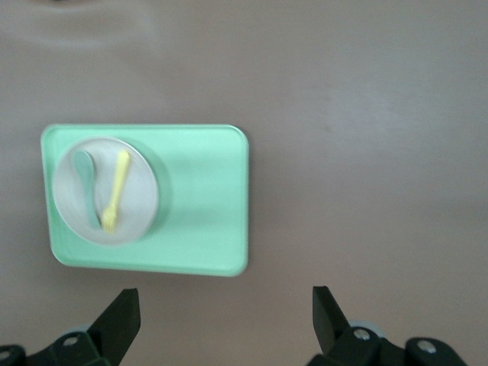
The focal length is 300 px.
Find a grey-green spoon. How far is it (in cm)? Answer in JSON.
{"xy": [84, 163], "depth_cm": 51.8}
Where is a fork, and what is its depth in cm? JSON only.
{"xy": [110, 213], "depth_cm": 53.5}
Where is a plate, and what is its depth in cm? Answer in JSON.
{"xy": [139, 201], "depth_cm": 53.4}
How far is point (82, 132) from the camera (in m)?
0.53
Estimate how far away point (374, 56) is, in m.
0.46
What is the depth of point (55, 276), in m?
0.59
